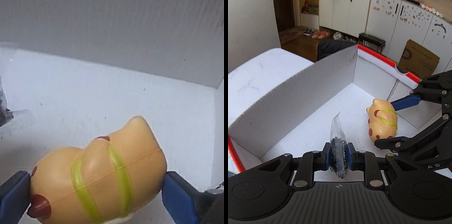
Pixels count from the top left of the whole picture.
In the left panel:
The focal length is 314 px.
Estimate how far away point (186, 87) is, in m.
0.271
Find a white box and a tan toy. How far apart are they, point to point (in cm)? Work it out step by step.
White box: at (88, 2), depth ≈ 22.6 cm
Tan toy: at (101, 183), depth ≈ 12.9 cm
Gap in the image plane ≈ 11.0 cm
Depth gap = 22.6 − 12.9 = 9.7 cm
Distance = √(gap in the image plane² + depth gap²) = √(11.0² + 9.7²) = 14.7 cm
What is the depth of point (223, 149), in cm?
21.7
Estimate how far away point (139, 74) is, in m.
0.275
